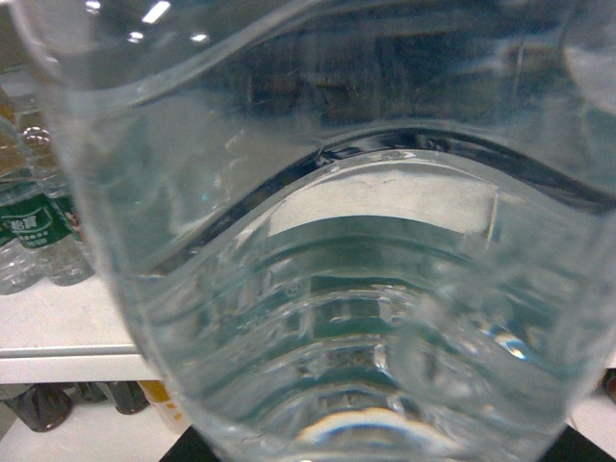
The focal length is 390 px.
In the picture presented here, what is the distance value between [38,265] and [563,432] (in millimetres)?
497

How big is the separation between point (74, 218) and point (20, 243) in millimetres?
78

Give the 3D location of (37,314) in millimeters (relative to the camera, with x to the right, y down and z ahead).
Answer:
(-297, 77, 407)

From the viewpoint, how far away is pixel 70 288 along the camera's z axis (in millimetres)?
434

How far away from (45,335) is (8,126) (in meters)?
0.201

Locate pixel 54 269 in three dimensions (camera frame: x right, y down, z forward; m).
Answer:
(-0.289, 0.030, 0.422)

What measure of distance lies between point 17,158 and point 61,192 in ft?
0.157

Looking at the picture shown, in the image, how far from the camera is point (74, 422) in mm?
625

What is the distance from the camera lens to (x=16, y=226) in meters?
0.381

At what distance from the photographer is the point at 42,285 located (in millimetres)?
447

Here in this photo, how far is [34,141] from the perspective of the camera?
33.2 cm

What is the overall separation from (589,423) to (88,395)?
2.505 ft

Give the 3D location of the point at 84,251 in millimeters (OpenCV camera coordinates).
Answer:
(-253, 10, 418)

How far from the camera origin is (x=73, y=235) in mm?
404

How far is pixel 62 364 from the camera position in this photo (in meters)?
0.360

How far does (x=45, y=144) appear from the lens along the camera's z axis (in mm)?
327

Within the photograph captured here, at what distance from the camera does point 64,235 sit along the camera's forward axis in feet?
1.329

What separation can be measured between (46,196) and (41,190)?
10mm
